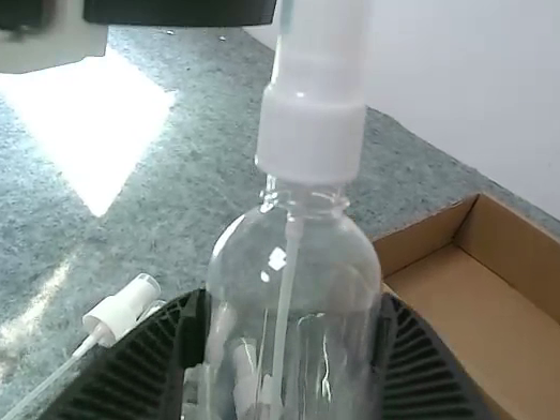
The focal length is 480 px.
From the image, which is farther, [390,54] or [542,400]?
[390,54]

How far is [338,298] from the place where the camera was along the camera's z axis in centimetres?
10.9

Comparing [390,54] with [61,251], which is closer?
[61,251]

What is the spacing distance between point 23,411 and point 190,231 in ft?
0.455

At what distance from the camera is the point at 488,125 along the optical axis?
1.623 ft

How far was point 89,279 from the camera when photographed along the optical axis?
27.5cm

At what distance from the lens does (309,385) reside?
0.376 feet

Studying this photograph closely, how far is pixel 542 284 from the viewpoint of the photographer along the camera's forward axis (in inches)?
13.12

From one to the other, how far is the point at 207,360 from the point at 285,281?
32 mm

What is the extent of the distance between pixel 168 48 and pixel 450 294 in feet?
1.250

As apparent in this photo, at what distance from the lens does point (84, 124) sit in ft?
1.257

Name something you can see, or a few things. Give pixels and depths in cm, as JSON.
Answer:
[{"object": "open box", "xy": [518, 282], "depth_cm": 34.3}, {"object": "bottle", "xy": [288, 290], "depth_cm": 10.7}]

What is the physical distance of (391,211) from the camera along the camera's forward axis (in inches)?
15.93

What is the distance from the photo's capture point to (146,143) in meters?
0.383

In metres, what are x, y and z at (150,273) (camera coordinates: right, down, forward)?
(-0.077, 0.038, 0.285)

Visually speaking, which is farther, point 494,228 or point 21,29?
point 494,228

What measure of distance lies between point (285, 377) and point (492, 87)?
450mm

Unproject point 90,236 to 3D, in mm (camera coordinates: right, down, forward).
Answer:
(-117, 16, 298)
